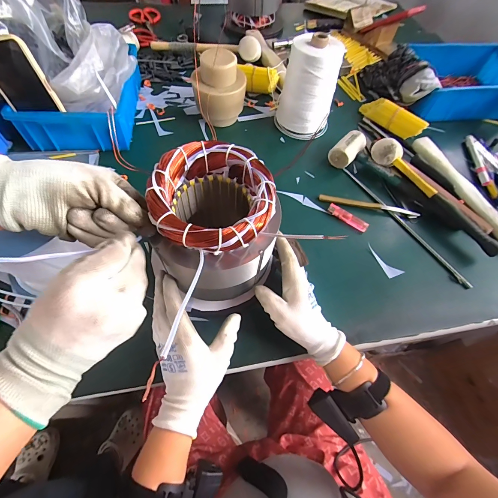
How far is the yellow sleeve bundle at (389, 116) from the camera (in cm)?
63.2
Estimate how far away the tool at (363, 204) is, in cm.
52.4
